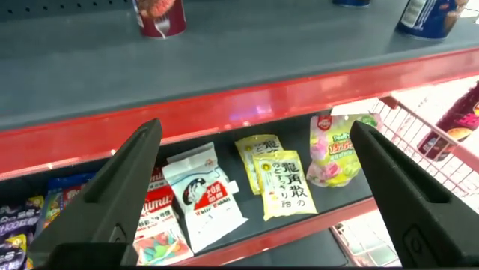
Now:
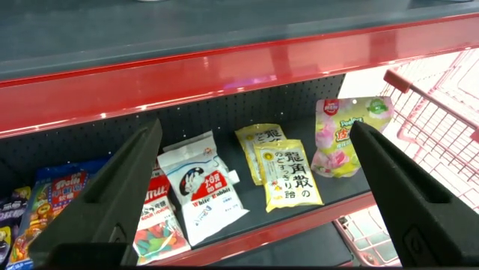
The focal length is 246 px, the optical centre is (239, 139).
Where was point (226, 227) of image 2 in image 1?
[226, 235]
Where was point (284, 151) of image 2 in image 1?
[281, 162]
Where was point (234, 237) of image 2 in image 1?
[234, 244]
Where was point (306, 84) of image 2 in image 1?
hidden
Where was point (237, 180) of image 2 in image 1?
[237, 190]
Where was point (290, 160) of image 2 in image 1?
[286, 170]
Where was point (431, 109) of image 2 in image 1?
[417, 126]
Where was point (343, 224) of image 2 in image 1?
[338, 230]
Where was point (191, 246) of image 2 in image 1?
[194, 253]
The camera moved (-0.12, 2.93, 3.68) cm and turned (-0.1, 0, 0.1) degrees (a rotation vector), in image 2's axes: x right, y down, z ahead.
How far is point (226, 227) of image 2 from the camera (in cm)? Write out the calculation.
In image 1: (226, 235)
Lens distortion: small
Without the rotation = (226, 235) rotated by (0.1, 0, -0.1) degrees = (226, 235)
Disparity in y = 235 - 227 = 8 px, too small to triangulate
Depth by eye ≈ 50.9 cm
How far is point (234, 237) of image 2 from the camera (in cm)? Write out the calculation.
In image 1: (234, 244)
Lens distortion: small
Without the rotation = (234, 244) rotated by (0.1, 0, -0.1) degrees = (234, 244)
Disparity in y = 244 - 237 = 7 px, too small to triangulate
Depth by eye ≈ 50.5 cm
